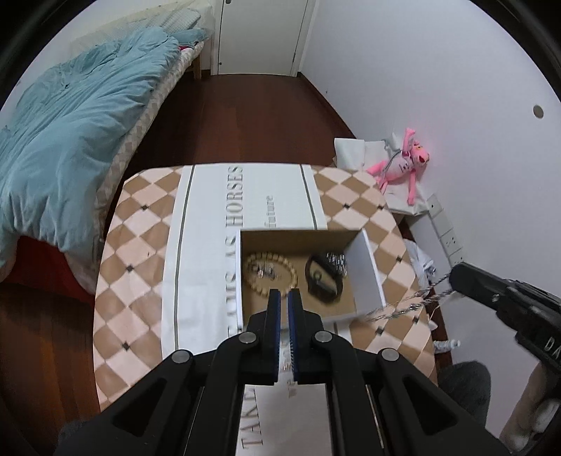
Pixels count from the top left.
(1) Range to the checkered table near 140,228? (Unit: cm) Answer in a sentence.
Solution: From where the picture was taken, the checkered table near 140,228 is about 31.4 centimeters away.
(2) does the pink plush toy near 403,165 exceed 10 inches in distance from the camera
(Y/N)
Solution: Y
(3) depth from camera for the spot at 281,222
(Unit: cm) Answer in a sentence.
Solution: From where the picture was taken, the spot at 281,222 is about 36.6 centimeters away.
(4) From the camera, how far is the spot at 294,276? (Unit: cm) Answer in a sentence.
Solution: The spot at 294,276 appears at a camera distance of 31.4 centimeters.
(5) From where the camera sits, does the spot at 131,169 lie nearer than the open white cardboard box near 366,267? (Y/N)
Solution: N
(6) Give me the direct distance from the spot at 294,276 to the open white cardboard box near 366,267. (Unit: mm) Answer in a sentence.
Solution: The open white cardboard box near 366,267 lies at a distance from the spot at 294,276 of about 106 millimeters.
